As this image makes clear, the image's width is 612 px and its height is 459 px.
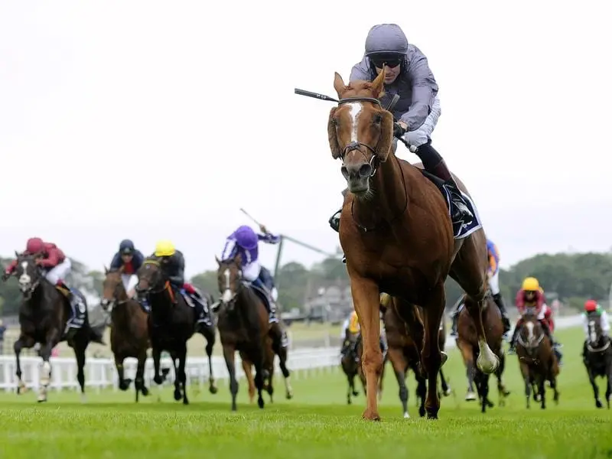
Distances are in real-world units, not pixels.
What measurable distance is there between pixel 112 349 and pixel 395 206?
1397 cm

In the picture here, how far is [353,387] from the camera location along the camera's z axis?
2750 cm

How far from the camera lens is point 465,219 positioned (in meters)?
10.7

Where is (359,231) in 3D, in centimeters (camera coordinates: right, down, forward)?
(45, 2, 963)

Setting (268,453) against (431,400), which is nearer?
(268,453)

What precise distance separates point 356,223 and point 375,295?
0.62 m

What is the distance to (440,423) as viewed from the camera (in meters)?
8.91

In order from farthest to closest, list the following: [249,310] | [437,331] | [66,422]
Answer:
[249,310] → [437,331] → [66,422]

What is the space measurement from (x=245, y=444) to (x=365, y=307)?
3321 millimetres

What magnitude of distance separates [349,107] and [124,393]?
28.0m

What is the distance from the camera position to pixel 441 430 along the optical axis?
782 cm

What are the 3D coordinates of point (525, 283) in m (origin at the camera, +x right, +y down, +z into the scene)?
(4.77, 1.17, 25.00)

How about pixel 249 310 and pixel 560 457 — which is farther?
pixel 249 310

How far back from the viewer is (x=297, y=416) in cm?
1063

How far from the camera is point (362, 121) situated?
8.78m

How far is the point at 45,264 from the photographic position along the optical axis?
20.3 m

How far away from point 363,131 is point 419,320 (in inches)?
147

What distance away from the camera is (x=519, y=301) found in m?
25.4

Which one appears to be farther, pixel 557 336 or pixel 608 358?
pixel 557 336

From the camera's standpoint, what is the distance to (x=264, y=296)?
67.2 ft

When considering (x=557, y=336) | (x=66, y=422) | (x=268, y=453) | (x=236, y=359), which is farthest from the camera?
(x=557, y=336)

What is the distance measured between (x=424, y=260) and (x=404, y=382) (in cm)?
822

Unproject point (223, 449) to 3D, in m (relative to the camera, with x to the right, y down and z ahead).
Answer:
(-0.43, 1.16, 6.05)
